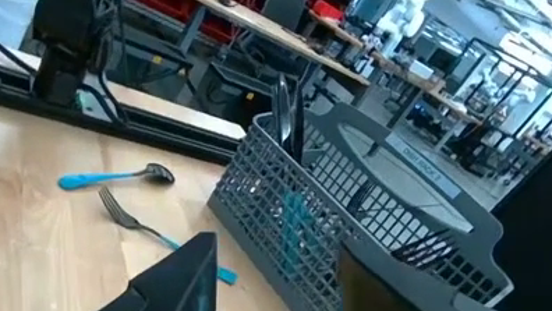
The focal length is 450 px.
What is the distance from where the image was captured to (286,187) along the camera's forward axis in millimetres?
513

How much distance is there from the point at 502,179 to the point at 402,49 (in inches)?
97.45

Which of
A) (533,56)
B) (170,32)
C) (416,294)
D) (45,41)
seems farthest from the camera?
(533,56)

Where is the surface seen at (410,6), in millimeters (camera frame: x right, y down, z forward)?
(1037, -1163, 3668)

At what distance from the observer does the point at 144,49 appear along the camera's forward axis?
217.6cm

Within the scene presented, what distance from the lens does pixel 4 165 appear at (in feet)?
1.415

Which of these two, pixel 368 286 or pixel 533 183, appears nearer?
pixel 368 286

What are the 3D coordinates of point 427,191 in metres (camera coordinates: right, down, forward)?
(0.159, 0.039, 0.495)

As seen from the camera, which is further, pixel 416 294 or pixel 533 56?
pixel 533 56

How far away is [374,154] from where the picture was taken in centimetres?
54.1

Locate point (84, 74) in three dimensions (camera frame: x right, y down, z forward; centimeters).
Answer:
(-24.2, -10.2, 55.2)

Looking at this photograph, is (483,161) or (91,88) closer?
(91,88)

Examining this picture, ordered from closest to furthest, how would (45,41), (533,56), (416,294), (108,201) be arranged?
(416,294) < (108,201) < (45,41) < (533,56)

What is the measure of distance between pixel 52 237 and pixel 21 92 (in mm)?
228

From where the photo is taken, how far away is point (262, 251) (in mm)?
527

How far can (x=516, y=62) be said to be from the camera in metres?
5.307

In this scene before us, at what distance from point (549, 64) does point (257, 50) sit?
11.839ft

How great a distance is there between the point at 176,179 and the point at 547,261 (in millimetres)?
1182

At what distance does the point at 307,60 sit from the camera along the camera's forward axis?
3591 millimetres

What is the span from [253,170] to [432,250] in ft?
0.708

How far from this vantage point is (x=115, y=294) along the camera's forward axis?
375 mm

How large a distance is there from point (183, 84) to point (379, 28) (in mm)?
1873

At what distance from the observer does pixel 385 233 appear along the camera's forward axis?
518mm
